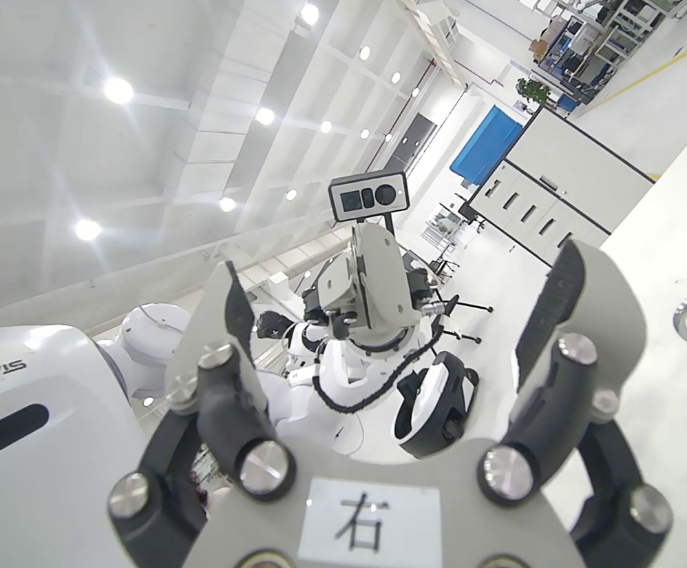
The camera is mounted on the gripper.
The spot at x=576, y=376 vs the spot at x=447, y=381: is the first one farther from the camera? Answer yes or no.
No.
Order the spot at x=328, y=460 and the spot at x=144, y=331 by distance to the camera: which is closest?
The spot at x=328, y=460.
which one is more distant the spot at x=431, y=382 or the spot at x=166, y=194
The spot at x=166, y=194.
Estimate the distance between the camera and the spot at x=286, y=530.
2.4 inches.
